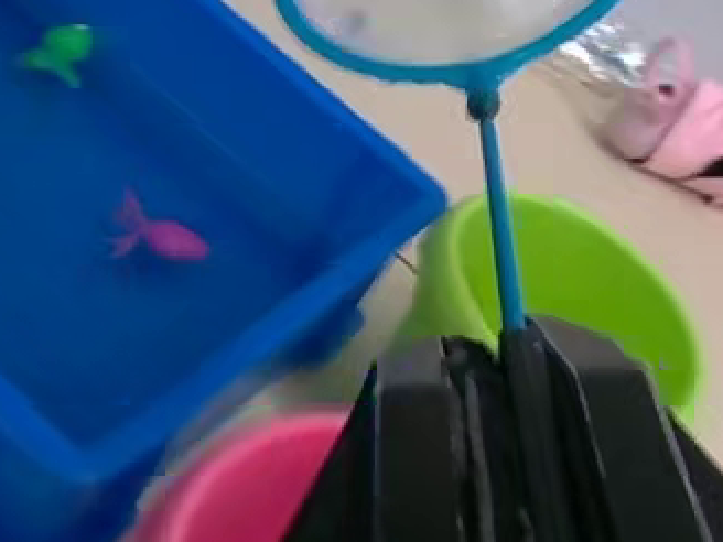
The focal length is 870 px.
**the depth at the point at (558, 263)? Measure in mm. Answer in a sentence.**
I'd say 338 millimetres.

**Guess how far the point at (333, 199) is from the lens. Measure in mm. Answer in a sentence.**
That's 351 millimetres.

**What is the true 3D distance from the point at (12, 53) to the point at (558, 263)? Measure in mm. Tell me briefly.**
Roughly 248 millimetres in a straight line.

